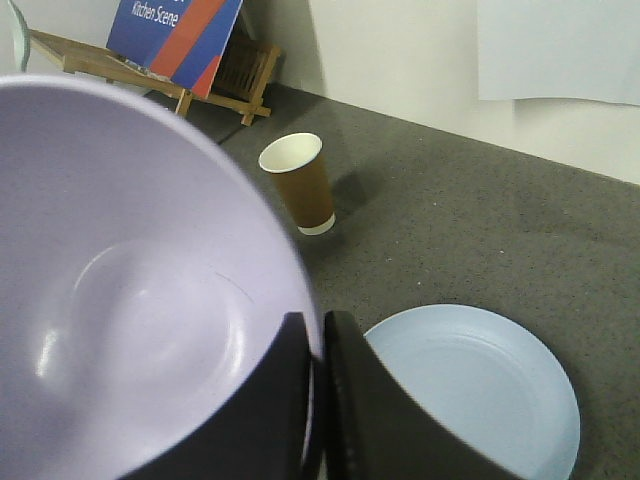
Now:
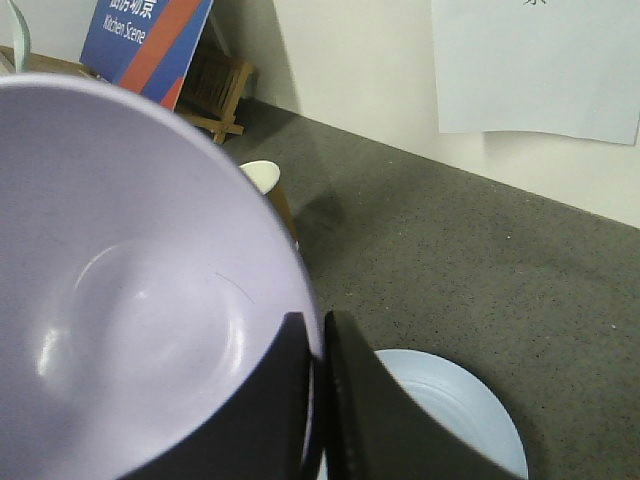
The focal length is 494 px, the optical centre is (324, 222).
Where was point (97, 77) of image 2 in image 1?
[126, 62]
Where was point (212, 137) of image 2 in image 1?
[238, 121]
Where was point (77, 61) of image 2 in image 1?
[104, 46]
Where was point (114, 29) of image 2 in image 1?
[144, 14]
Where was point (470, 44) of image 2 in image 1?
[508, 14]
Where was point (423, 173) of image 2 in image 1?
[453, 148]
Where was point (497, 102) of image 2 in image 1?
[533, 72]
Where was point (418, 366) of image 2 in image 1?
[463, 320]
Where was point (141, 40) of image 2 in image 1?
[174, 23]
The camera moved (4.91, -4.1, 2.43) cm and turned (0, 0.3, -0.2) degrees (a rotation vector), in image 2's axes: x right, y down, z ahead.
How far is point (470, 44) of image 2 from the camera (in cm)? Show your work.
Same point in image 1: (508, 14)
Lens distortion: small
With the camera's turn undone = (508, 14) rotated by (0, -0.3, 0.2) degrees = (506, 15)
Disparity in x = 506 - 470 = 36 px
Pixels from centre = 506 - 324 = 182 px
Depth = (focal length × move right - pixels from centre × move ahead) / disparity = (494 × 4.91 - 182 × 2.43) / 36 = (2425.54 - 442.26) / 36 = 1983.28 / 36 = 55.1 cm
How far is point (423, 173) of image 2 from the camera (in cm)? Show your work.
Same point in image 1: (453, 148)
Lens distortion: small
With the camera's turn undone = (453, 148) rotated by (0, -0.3, 0.2) degrees = (450, 149)
Disparity in x = 450 - 423 = 27 px
Pixels from centre = 450 - 324 = 126 px
Depth = (focal length × move right - pixels from centre × move ahead) / disparity = (494 × 4.91 - 126 × 2.43) / 27 = (2425.54 - 306.18) / 27 = 2119.36 / 27 = 78.5 cm
